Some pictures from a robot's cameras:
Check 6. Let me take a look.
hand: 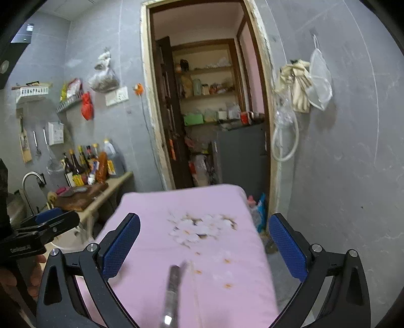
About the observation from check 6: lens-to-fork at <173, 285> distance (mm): 244
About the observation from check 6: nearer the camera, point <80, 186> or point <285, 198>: point <80, 186>
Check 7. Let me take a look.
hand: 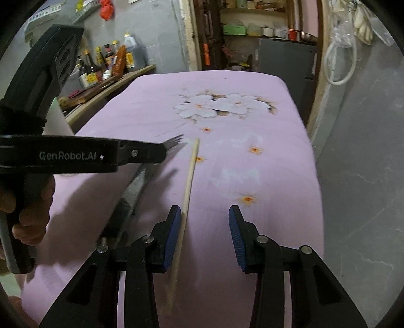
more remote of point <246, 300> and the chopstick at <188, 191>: chopstick at <188, 191>
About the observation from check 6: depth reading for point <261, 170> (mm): 1337
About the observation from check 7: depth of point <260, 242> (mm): 72
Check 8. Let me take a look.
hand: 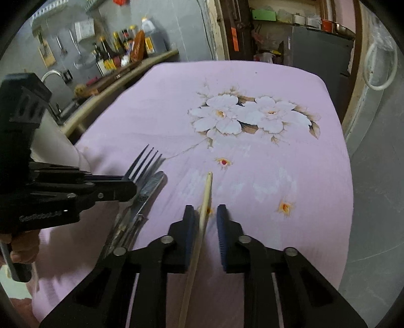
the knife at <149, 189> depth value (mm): 147
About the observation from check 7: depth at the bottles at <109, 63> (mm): 669
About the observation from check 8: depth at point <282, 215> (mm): 109
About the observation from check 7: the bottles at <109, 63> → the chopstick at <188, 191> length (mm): 1048
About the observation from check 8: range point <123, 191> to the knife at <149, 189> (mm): 26
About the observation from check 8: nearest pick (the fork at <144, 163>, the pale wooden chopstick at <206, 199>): pale wooden chopstick
